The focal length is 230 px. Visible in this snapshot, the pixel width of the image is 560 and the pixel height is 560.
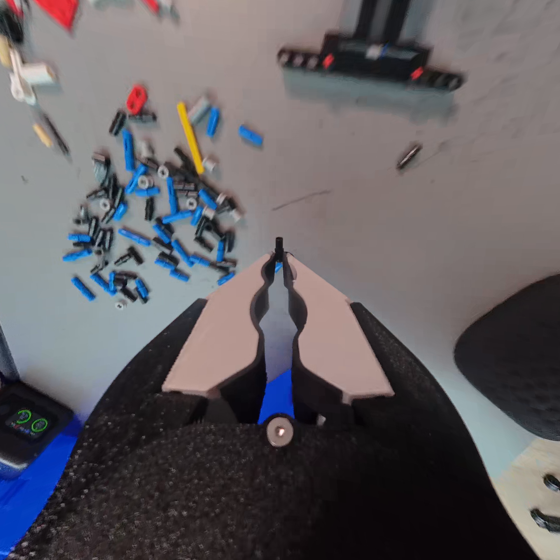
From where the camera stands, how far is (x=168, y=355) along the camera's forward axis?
0.240ft

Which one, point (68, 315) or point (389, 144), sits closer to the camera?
point (389, 144)

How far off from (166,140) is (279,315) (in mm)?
158

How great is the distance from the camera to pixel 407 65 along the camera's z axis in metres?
0.126

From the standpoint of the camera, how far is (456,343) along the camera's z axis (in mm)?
216

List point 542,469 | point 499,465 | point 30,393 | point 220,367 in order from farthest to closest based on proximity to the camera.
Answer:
point 542,469, point 499,465, point 30,393, point 220,367

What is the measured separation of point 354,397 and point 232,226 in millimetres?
151

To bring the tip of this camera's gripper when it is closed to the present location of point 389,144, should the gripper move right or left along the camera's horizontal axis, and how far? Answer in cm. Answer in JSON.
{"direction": "right", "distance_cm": 7.2}

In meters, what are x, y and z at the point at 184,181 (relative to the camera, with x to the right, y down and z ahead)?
(-0.068, -0.070, 0.167)

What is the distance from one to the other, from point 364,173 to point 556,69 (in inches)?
4.47

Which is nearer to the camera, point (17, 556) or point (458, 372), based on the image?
point (17, 556)

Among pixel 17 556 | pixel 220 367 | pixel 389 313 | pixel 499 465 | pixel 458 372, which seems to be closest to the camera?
pixel 17 556

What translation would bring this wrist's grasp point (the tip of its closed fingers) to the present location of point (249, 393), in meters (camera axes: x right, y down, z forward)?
(-0.009, 0.050, -0.080)

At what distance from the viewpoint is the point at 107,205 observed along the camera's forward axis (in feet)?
0.580

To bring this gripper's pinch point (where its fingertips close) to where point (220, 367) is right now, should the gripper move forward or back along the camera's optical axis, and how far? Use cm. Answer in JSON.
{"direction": "back", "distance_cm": 8.3}

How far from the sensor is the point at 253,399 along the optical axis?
77mm

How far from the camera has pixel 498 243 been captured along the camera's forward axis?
17.7 centimetres

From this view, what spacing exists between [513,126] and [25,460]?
489 mm

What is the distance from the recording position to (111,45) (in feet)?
0.456

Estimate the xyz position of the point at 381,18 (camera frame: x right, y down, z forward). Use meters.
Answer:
(0.055, -0.143, 0.128)

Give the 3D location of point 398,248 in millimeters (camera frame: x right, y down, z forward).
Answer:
(93, -24, 183)

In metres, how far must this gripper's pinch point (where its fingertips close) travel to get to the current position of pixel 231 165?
0.074

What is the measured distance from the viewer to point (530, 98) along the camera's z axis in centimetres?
14.0

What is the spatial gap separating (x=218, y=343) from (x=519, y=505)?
2504mm

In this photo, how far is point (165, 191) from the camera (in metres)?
0.172

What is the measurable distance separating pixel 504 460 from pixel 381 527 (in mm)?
387

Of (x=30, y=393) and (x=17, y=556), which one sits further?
(x=30, y=393)
